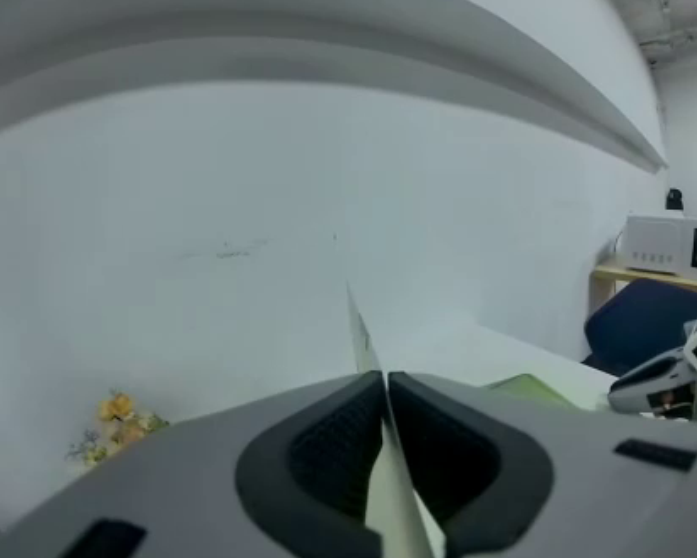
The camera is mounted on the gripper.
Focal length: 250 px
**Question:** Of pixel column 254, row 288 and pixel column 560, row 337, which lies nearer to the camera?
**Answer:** pixel column 254, row 288

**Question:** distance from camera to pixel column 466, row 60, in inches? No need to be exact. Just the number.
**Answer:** 18

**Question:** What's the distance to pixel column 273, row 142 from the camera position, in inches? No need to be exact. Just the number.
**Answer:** 15

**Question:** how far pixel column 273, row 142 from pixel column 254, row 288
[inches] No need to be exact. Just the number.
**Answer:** 9

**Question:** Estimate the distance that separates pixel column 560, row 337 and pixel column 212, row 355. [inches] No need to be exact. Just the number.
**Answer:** 48

